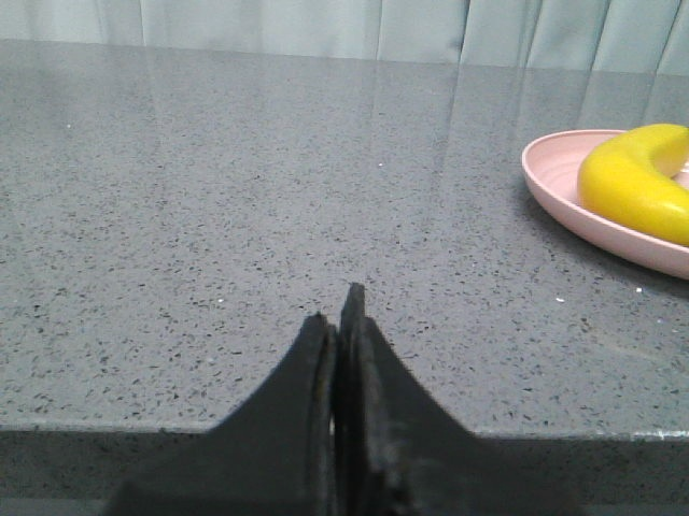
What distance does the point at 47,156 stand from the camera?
1.242 ft

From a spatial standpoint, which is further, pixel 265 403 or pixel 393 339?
pixel 393 339

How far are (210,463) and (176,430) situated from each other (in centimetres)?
12.8

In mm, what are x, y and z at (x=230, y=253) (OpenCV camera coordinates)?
(-60, 10, 276)

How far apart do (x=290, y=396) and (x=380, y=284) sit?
0.579 ft

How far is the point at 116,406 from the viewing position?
184mm

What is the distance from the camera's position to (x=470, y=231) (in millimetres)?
309

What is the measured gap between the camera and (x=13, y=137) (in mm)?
408

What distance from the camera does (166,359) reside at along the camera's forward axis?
0.20 m

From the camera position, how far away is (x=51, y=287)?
0.24 meters

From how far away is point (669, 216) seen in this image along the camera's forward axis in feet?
0.83

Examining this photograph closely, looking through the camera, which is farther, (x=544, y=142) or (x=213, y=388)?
(x=544, y=142)

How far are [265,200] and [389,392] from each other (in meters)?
0.26

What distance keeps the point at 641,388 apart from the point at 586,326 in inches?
1.48

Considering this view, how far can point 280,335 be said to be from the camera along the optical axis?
0.22 meters

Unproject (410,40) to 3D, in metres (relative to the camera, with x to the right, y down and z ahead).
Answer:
(0.092, -0.272, 0.744)

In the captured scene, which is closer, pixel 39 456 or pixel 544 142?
pixel 39 456
